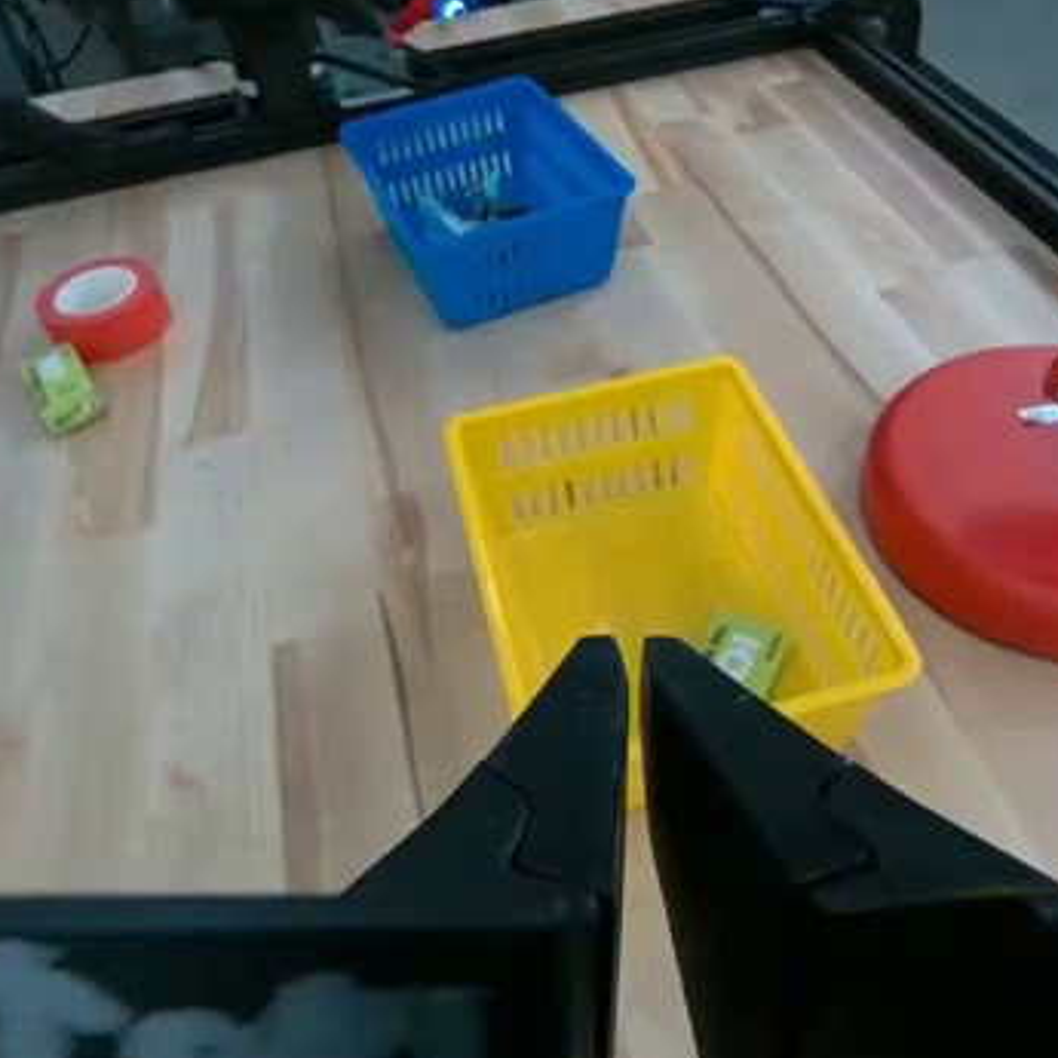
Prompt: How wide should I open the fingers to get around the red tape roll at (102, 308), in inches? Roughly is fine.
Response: Roughly 2 in

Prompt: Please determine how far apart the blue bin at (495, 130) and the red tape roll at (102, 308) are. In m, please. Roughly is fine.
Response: Roughly 0.23 m

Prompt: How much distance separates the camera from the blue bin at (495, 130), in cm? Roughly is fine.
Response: Roughly 55 cm

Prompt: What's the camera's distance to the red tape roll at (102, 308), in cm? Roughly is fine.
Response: Roughly 49 cm

